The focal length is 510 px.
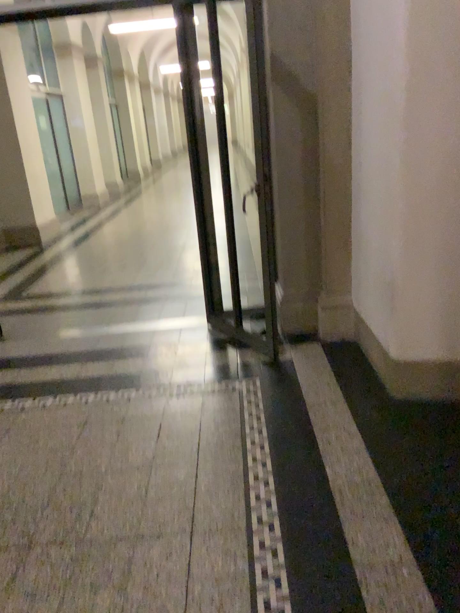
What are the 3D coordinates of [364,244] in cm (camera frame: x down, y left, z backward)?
(-32, -77, -290)

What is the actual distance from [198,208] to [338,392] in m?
1.70

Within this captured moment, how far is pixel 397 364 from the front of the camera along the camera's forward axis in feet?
8.64

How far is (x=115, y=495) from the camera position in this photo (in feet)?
6.75

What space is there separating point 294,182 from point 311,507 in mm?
2033

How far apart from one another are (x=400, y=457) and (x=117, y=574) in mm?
1191

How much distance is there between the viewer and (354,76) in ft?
8.79

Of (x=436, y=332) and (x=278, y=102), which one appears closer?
(x=436, y=332)

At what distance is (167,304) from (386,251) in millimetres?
2105

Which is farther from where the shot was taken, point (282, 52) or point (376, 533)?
point (282, 52)

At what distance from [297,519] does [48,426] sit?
141cm

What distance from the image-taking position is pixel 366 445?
2.22m

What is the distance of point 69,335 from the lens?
3.72m

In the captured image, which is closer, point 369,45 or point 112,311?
point 369,45

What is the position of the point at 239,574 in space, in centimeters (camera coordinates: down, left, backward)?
(89, -3, -165)

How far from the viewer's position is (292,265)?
3.50 metres

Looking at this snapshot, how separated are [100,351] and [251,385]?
3.80 ft

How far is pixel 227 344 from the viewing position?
331 cm

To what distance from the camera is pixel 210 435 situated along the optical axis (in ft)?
7.89

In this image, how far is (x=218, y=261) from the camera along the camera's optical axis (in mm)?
3529

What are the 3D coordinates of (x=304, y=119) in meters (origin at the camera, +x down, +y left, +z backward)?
(-1.07, -0.45, -3.02)

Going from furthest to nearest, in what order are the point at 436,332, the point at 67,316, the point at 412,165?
the point at 67,316 > the point at 436,332 > the point at 412,165

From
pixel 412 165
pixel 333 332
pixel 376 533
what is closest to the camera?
pixel 376 533
